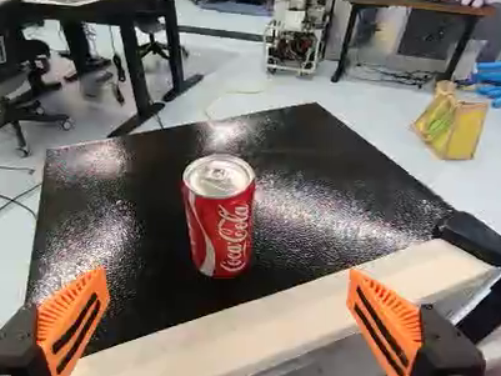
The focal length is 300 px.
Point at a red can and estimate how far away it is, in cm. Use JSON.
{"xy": [219, 217], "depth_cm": 23.0}
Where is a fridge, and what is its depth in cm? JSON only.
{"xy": [150, 176], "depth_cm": 39.8}
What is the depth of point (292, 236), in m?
0.323
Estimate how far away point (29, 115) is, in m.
2.018
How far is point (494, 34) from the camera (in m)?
2.575
